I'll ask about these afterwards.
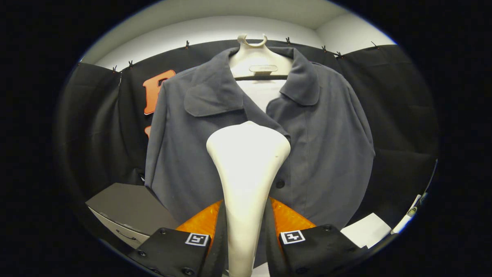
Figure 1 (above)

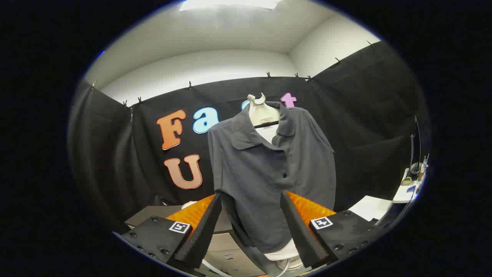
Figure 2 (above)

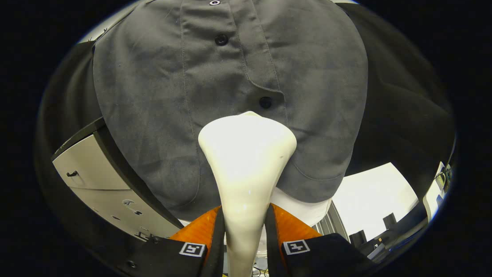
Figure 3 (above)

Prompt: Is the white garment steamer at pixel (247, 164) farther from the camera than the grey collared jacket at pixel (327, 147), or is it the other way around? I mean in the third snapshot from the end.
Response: The grey collared jacket

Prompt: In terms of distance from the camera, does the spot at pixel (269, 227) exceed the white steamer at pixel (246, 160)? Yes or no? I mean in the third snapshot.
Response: No

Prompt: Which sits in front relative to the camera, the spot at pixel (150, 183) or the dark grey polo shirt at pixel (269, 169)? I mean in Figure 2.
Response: The dark grey polo shirt at pixel (269, 169)

